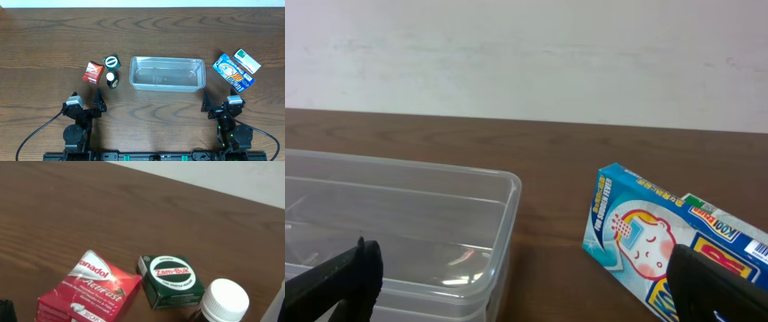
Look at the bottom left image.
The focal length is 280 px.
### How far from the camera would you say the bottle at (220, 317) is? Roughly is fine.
197 mm

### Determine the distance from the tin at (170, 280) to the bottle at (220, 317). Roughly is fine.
136 mm

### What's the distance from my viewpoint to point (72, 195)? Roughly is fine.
478 mm

